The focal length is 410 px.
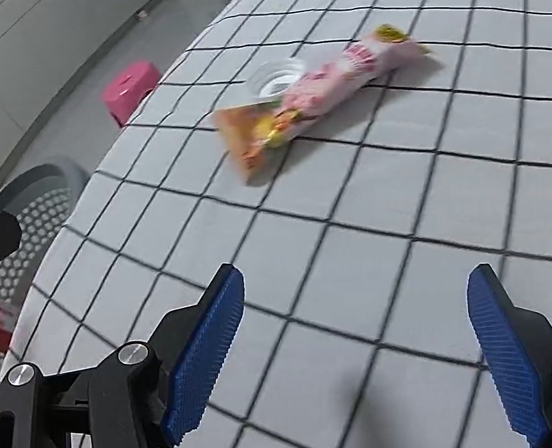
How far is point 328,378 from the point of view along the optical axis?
0.146 meters

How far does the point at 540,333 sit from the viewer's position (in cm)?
7.6

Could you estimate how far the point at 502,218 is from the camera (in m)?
0.150

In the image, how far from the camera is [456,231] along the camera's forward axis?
0.157 meters

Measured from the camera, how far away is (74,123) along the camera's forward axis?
2.101 metres

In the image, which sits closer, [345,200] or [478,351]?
[478,351]

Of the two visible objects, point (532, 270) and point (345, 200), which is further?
point (345, 200)

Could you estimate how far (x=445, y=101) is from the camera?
0.196 meters

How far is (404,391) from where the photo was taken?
132 mm

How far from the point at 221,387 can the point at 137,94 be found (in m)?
1.742

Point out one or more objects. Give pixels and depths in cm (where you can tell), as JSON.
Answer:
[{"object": "grey perforated basket", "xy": [47, 191], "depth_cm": 42.0}, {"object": "small clear plastic cup", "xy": [277, 77]}]

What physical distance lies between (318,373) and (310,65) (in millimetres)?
195

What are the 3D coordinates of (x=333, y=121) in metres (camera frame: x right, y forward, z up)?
(0.031, 0.219, 0.056)

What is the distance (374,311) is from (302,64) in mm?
170

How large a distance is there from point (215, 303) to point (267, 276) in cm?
8.1

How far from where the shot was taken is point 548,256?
133 millimetres

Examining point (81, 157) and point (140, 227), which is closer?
point (140, 227)

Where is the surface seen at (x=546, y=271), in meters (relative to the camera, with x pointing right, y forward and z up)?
(0.101, 0.131, -0.021)
